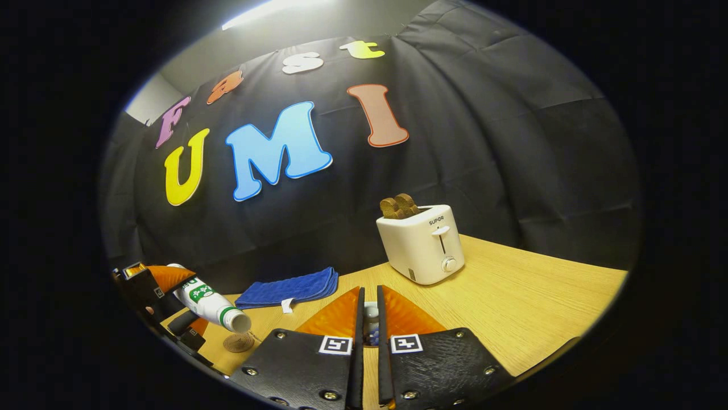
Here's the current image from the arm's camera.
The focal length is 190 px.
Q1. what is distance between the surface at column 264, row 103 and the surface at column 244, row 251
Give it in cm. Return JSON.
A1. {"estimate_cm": 62.7}

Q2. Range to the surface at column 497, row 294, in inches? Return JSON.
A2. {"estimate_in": 7.7}

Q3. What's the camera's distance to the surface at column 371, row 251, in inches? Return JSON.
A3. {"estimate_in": 22.3}

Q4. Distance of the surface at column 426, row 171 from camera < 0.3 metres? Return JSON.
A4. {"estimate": false}

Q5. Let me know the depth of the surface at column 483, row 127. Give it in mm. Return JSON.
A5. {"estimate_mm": 493}

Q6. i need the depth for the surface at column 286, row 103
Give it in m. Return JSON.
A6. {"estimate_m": 0.526}

